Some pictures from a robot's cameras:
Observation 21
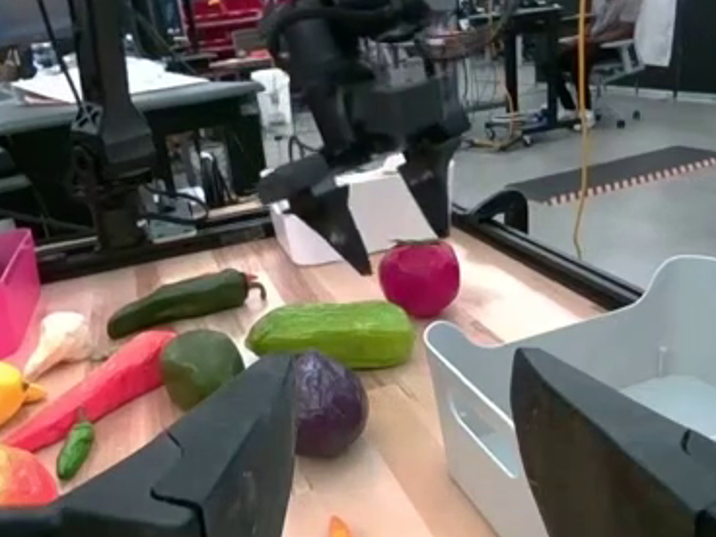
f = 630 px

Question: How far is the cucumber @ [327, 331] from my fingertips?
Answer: 0.336 meters.

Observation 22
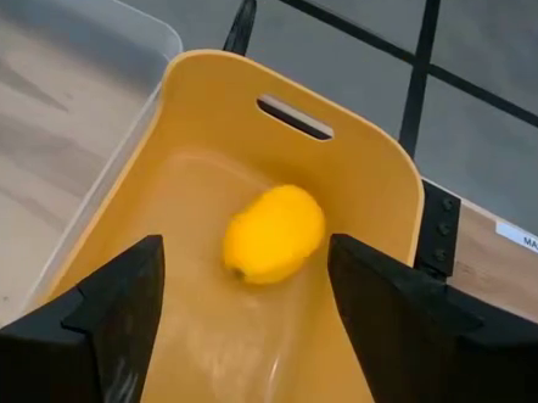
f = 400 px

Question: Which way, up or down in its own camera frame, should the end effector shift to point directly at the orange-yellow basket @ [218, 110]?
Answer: Up.

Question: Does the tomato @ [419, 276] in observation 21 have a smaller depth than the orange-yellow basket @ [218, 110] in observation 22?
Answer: No.

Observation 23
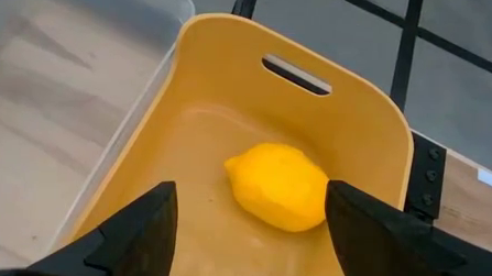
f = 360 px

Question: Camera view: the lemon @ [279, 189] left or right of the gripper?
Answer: Right.

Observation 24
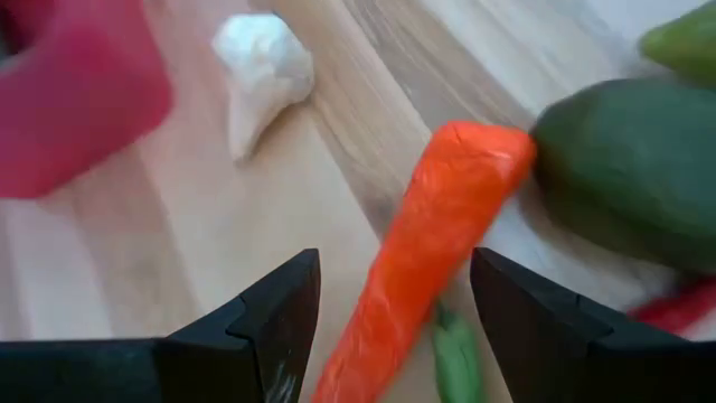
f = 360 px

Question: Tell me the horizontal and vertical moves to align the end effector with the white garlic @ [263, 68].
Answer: 0.053 meters to the left / 0.055 meters up.

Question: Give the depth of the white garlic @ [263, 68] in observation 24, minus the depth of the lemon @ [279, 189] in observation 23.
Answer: -0.057 meters.

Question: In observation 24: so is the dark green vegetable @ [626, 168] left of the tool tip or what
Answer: No.

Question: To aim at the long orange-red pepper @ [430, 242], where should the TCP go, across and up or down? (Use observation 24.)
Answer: 0.012 meters to the right / 0.001 meters up.

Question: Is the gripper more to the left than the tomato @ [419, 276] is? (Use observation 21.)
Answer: Yes.

